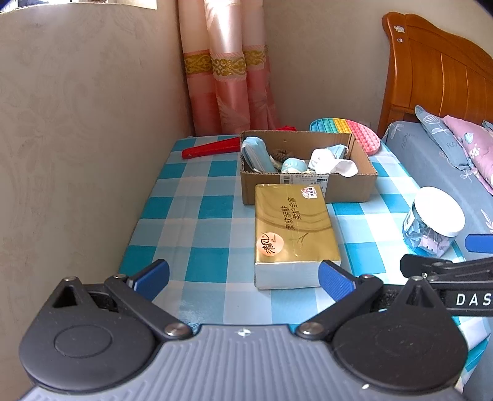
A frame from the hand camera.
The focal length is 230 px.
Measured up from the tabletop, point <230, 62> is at 18 cm.
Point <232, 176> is 0 cm above the tabletop.
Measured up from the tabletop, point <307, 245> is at 6 cm.
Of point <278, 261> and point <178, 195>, point <278, 261> is higher.
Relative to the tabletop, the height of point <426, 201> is 7 cm.
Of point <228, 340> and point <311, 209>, point <311, 209> is lower.
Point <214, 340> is 20 cm above the tabletop.
